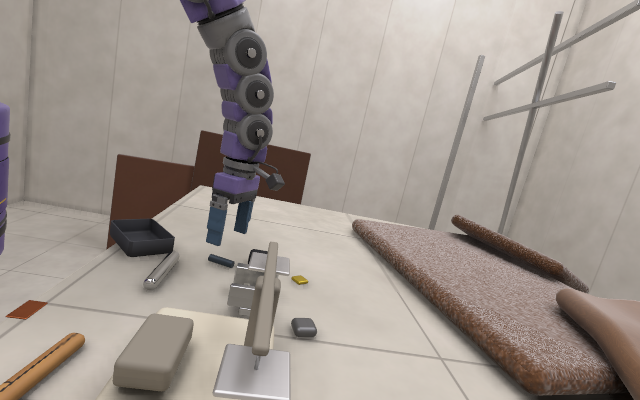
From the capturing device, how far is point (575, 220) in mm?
2543

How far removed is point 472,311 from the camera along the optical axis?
64.8cm

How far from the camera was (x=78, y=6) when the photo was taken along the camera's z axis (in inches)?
99.30

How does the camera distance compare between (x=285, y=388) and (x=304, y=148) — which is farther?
(x=304, y=148)

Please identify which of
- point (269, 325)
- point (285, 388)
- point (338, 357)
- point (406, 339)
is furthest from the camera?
point (406, 339)

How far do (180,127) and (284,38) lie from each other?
3.597ft

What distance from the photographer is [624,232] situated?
2.177 m

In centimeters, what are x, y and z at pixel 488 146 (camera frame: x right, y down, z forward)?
(149.8, -47.6, 303.5)

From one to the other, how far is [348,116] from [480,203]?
4.813ft

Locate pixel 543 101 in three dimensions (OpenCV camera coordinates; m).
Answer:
(1.209, -0.533, 1.847)

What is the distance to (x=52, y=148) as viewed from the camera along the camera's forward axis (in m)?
2.716

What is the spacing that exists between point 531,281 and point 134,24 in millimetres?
3007

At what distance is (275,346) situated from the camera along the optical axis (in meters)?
0.498

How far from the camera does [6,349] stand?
1.275ft

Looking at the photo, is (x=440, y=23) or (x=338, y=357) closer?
(x=338, y=357)

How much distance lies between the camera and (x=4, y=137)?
0.551 m

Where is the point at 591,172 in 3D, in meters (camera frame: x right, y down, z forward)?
(1.980, -0.201, 2.490)

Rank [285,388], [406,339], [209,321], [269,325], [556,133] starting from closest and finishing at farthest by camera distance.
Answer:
[285,388], [269,325], [209,321], [406,339], [556,133]

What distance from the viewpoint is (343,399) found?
0.426 metres

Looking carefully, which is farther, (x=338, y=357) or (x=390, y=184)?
(x=390, y=184)

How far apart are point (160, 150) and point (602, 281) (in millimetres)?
3353

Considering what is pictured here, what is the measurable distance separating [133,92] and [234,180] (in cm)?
256.2

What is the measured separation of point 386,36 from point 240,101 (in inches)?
100.07
